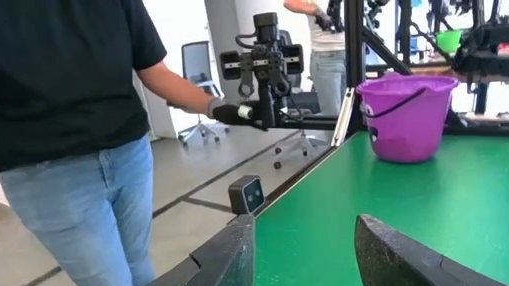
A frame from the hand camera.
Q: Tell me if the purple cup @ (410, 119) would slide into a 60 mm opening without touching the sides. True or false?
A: False.
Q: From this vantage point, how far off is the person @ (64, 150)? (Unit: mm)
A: Depth: 614 mm.
